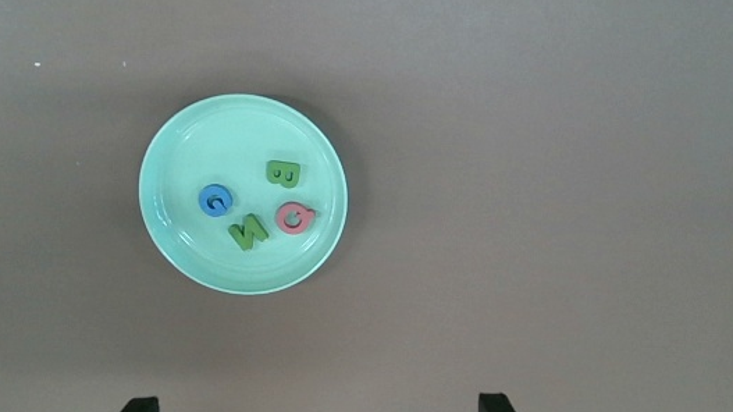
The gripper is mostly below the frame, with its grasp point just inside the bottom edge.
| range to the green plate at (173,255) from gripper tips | 0.40 metres |
